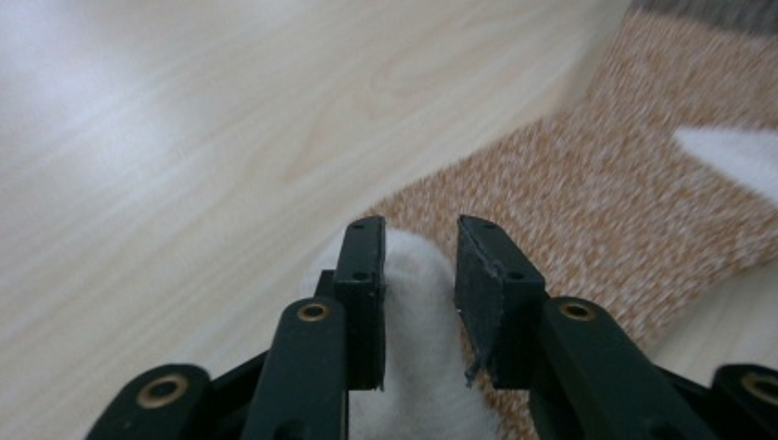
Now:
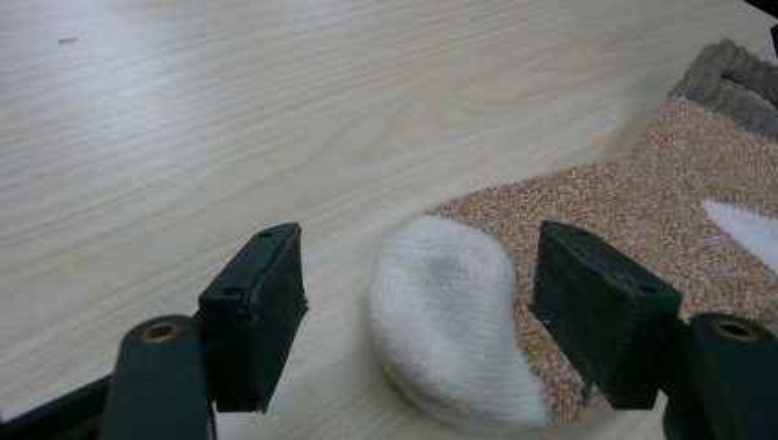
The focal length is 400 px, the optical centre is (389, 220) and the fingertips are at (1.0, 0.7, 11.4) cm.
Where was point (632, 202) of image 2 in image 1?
[588, 155]
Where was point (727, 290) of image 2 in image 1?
[714, 238]
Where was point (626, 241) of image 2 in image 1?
[587, 205]
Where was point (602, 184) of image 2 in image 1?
[551, 142]
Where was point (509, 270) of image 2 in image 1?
[440, 266]
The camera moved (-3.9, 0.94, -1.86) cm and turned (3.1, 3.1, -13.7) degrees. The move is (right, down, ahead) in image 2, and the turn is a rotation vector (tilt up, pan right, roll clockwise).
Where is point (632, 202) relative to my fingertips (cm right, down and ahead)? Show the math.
In image 1: (588, 155)
Lens distortion: small
Without the rotation = (588, 155) rotated by (-3.1, -3.1, 13.7) degrees = (568, 223)
Disparity in x = 568 - 632 = -64 px
Pixels from centre = 568 - 389 = 179 px
Depth = (focal length × move right - pixels from centre × move ahead) / disparity = (400 × (-3.9) - 179 × (-1.86)) / (-64) = (-1560 - (-332.94)) / (-64) = -1227.06 / (-64) = 19.2 cm
Right of the camera = (x - centre x) × depth / focal length = (632 - 389) × 19.2 / 400 = 11.7 cm
Down from the camera = (y - centre y) × depth / focal length = (202 - 220) × 19.2 / 400 = -0.9 cm
Offset = (right, down, depth) - fingertips = (11.7, -0.9, 19.2) - (1.0, 0.7, 11.4) = (10.7, -1.6, 7.8) cm
Is that point where the fingertips would close? no
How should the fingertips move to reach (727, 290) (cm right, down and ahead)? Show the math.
In image 1: (714, 238)
Lens distortion: small
Without the rotation = (714, 238) rotated by (-3.1, -3.1, 13.7) degrees = (667, 330)
Disparity in x = 667 - 727 = -60 px
Pixels from centre = 667 - 389 = 278 px
Depth = (focal length × move right - pixels from centre × move ahead) / disparity = (400 × (-3.9) - 278 × (-1.86)) / (-60) = (-1560 - (-517.08)) / (-60) = -1042.92 / (-60) = 17.4 cm
Right of the camera ≈ 14.9 cm
Down from the camera ≈ 3.1 cm
Offset = (right, down, depth) - fingertips = (14.9, 3.1, 17.4) - (1.0, 0.7, 11.4) = (13.9, 2.4, 6.0) cm
Is that point where the fingertips would close? no
